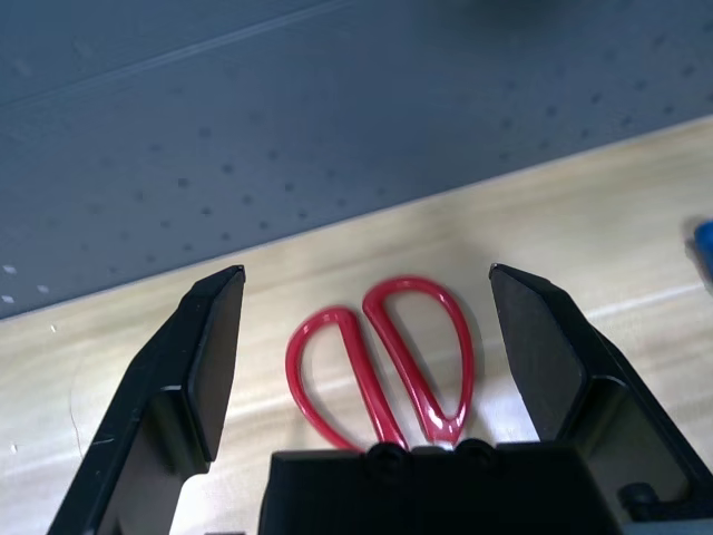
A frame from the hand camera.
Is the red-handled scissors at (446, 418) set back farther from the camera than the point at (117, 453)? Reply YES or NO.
YES
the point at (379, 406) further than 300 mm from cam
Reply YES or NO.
NO
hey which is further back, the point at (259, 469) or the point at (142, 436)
The point at (259, 469)
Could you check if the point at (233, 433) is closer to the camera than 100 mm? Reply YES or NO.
NO
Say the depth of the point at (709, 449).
175 mm
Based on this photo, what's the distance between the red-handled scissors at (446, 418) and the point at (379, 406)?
32 mm
